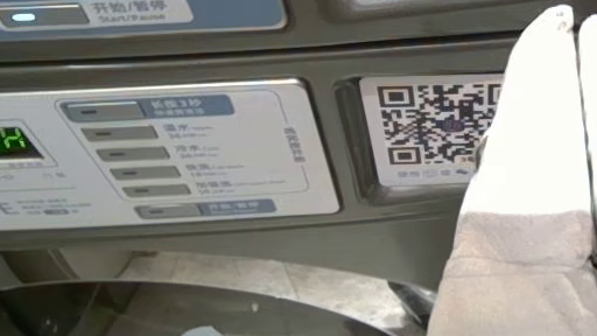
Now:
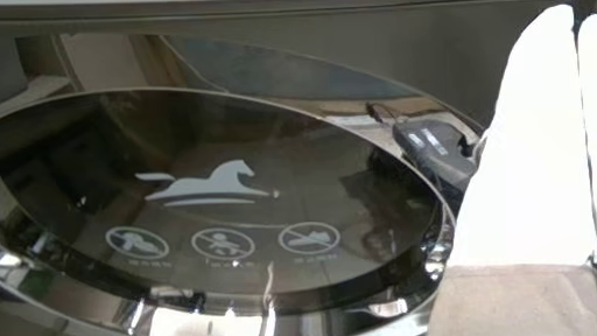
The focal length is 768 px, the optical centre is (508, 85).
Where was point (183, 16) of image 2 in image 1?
[131, 235]
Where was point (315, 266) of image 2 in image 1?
out of view
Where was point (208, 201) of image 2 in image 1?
out of view
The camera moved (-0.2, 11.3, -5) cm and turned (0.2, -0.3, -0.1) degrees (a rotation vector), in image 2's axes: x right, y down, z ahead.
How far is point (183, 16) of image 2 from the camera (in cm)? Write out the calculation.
In image 1: (131, 235)
Lens distortion: small
Without the rotation = (131, 235) rotated by (-0.2, 0.3, 0.1) degrees = (135, 237)
Shift in y = 237 - 16 = 221 px
Pixels from centre = 237 - 85 = 152 px
Depth = (focal length * move down - pixels from centre * move ahead) / shift = (768 * 11.3 - 152 * (-5)) / 221 = (8678.4 - (-760)) / 221 = 9438.4 / 221 = 42.7 cm
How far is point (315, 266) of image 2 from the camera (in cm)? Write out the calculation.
In image 1: out of view, so can't triangulate
Depth ~ 69.6 cm
